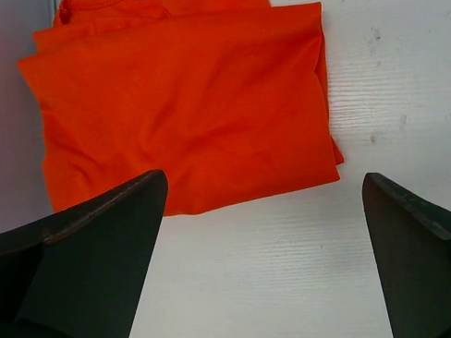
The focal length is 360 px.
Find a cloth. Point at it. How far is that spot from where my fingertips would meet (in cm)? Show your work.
Where the fingertips would meet: at (263, 178), depth ~ 14.9 cm
Cloth: at (195, 80), depth ~ 29.8 cm
Forward = object depth - fingertip depth = 29.8 - 14.9 = 14.9 cm
Right of the fingertips ~ -6.2 cm
Down from the fingertips ~ -6.3 cm
Straight-line distance = sqrt(forward**2 + right**2 + down**2) = sqrt(14.9**2 + (-6.2)**2 + (-6.3)**2) = 17.3 cm
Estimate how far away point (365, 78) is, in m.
0.302
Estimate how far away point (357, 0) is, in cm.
30.2
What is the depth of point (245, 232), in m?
0.321
